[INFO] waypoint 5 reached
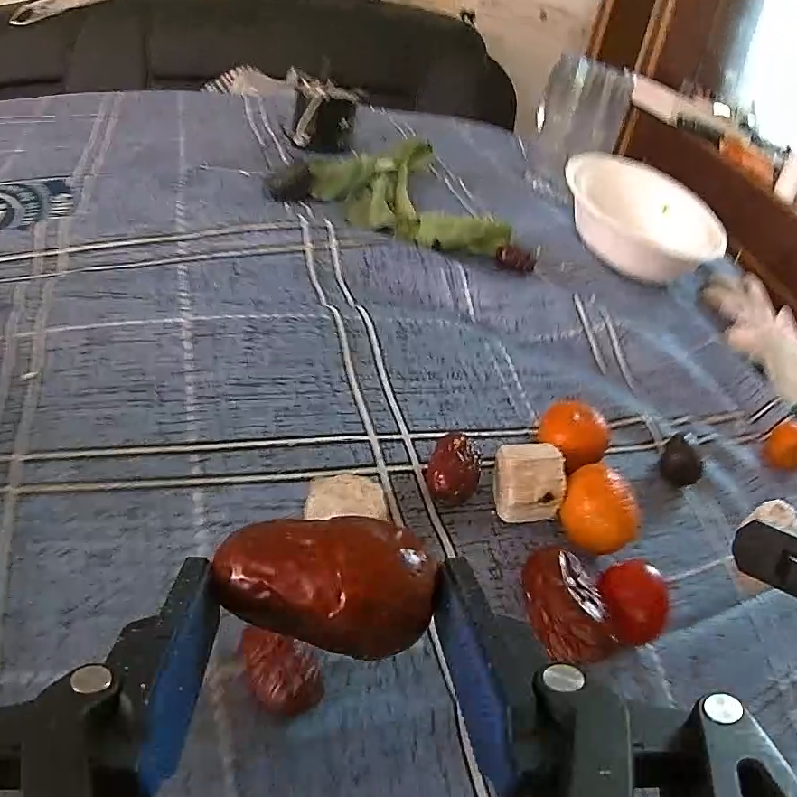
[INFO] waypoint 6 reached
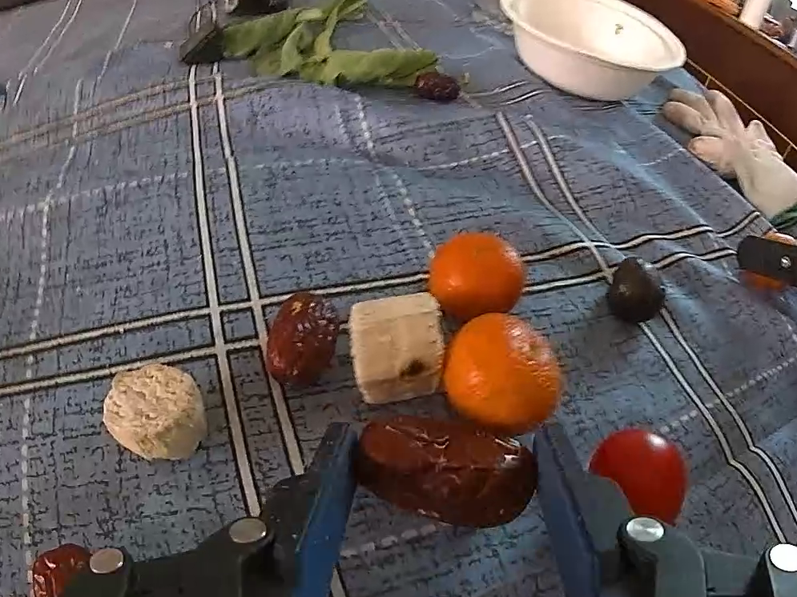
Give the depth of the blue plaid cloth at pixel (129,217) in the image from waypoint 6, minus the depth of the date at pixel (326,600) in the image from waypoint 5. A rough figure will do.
6 cm
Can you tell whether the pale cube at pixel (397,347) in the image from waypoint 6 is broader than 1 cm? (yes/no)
Yes
